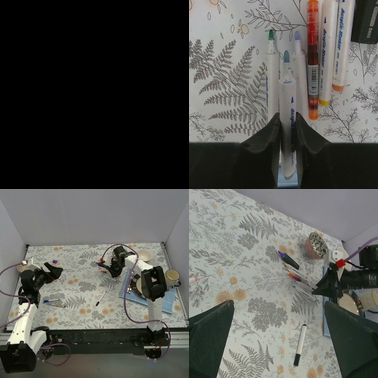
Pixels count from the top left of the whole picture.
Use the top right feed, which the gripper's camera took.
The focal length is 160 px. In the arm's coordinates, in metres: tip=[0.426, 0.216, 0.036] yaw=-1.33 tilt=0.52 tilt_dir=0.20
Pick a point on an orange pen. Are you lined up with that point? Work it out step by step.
Orange pen: pixel (312, 58)
Going straight down, the gripper lands at: (288, 115)
Gap right in the picture ≈ 0.022 m
Gap up in the picture ≈ 0.052 m
Picture right, in the arm's axes = (cos(yaw), sin(yaw)) = (cos(-1.33), sin(-1.33)) = (0.238, -0.971)
Picture up, in the arm's axes = (-sin(yaw), cos(yaw)) = (0.971, 0.238)
Move = gap right · picture right + gap up · picture up = 0.022 · (0.238, -0.971) + 0.052 · (0.971, 0.238) = (0.056, -0.009) m
Target = tip + move = (0.426, 0.216) + (0.056, -0.009) = (0.482, 0.207) m
Length of the move = √(0.056² + (-0.009)²) = 0.057 m
Lined up (within 0.02 m)? 0.057 ≥ 0.02, so no
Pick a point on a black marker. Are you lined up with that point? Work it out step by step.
Black marker: pixel (371, 19)
Going straight down, the gripper lands at: (288, 115)
Gap right in the picture ≈ 0.067 m
Gap up in the picture ≈ 0.085 m
Picture right, in the arm's axes = (cos(yaw), sin(yaw)) = (cos(-1.33), sin(-1.33)) = (0.238, -0.971)
Picture up, in the arm's axes = (-sin(yaw), cos(yaw)) = (0.971, 0.238)
Move = gap right · picture right + gap up · picture up = 0.067 · (0.238, -0.971) + 0.085 · (0.971, 0.238) = (0.098, -0.045) m
Target = tip + move = (0.426, 0.216) + (0.098, -0.045) = (0.524, 0.171) m
Length of the move = √(0.098² + (-0.045)²) = 0.108 m
Lined up (within 0.02 m)? 0.108 ≥ 0.02, so no
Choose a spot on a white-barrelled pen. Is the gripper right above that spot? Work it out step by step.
White-barrelled pen: pixel (289, 98)
Going straight down, the gripper lands at: (288, 115)
Gap right in the picture ≈ 0.000 m
Gap up in the picture ≈ 0.029 m
Picture right, in the arm's axes = (cos(yaw), sin(yaw)) = (cos(-1.33), sin(-1.33)) = (0.238, -0.971)
Picture up, in the arm's axes = (-sin(yaw), cos(yaw)) = (0.971, 0.238)
Move = gap right · picture right + gap up · picture up = 0.000 · (0.238, -0.971) + 0.029 · (0.971, 0.238) = (0.028, 0.007) m
Target = tip + move = (0.426, 0.216) + (0.028, 0.007) = (0.454, 0.223) m
Length of the move = √(0.028² + 0.007²) = 0.029 m
Lined up (within 0.02 m)? 0.029 ≥ 0.02, so no
